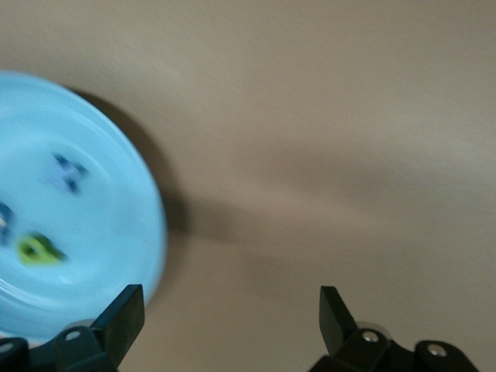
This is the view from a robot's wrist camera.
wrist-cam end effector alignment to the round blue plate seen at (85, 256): 12.1 centimeters left; 0.3 centimeters up
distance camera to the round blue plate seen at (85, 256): 23.7 centimeters
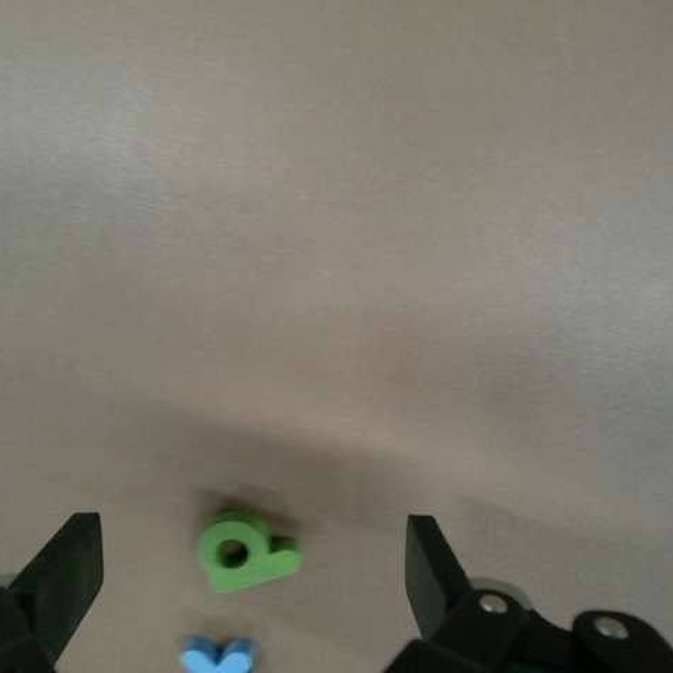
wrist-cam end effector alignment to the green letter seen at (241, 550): 0.6 centimeters left; 1.1 centimeters down
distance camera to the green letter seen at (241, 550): 18.7 centimeters
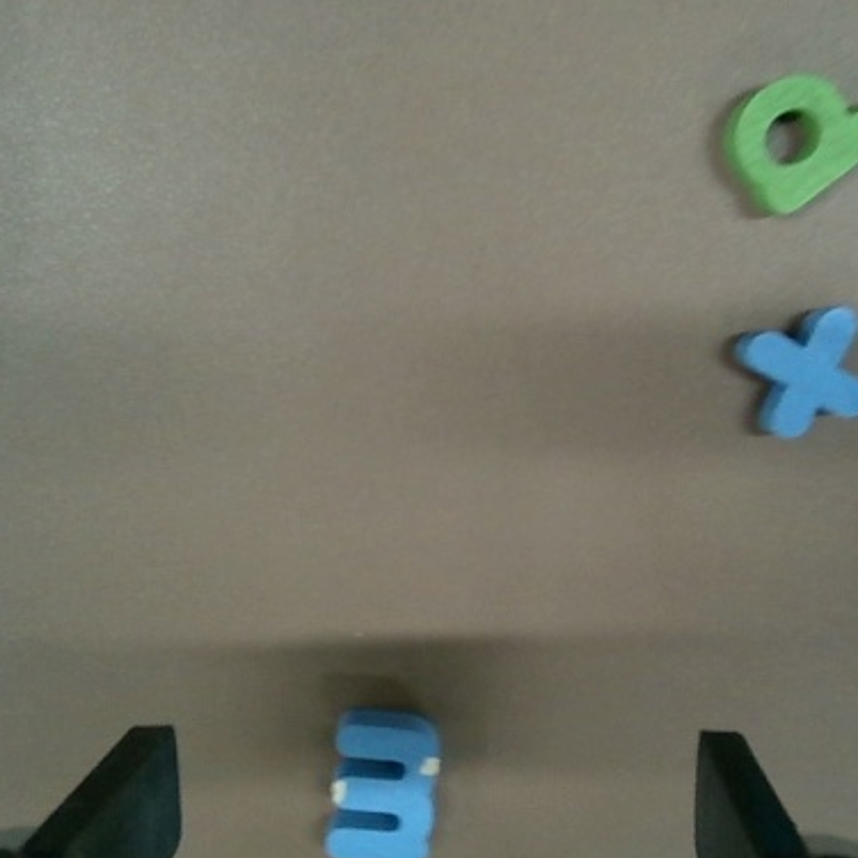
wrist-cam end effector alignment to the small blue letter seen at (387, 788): 1.4 centimeters left; 2.1 centimeters down
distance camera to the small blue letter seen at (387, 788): 20.7 centimeters
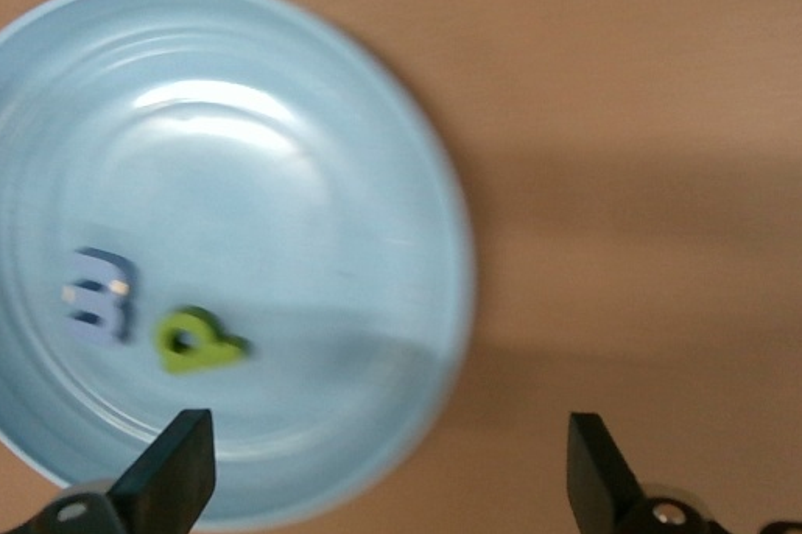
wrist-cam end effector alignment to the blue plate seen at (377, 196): 0.8 centimeters left; 6.5 centimeters up
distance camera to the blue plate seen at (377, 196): 22.1 centimeters
